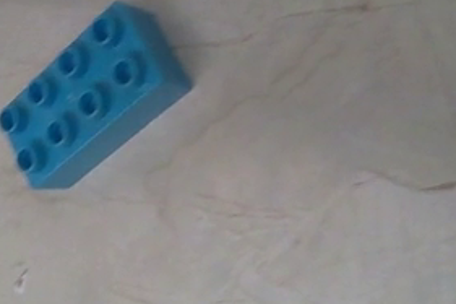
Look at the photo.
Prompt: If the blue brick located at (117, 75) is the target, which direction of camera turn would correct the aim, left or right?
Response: left

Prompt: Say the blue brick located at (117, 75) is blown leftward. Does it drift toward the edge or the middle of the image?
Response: the edge

